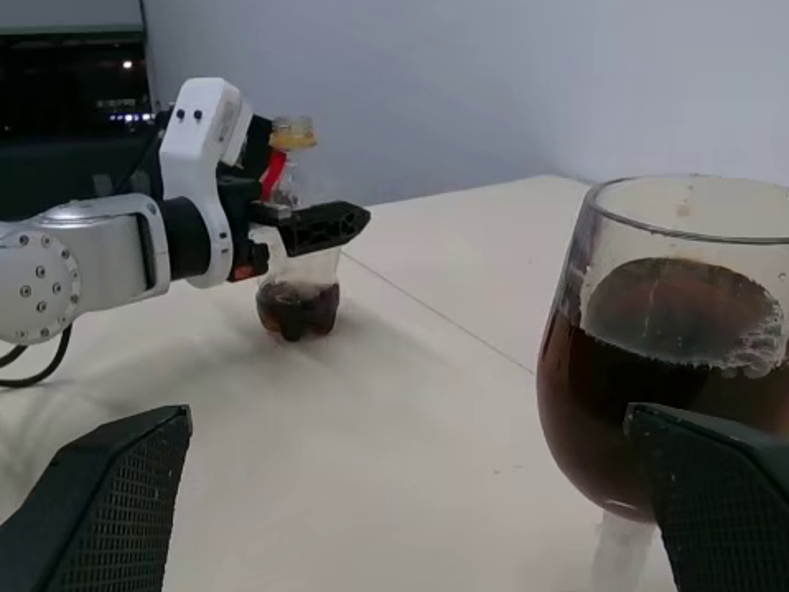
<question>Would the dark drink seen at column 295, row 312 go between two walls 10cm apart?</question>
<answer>Yes.</answer>
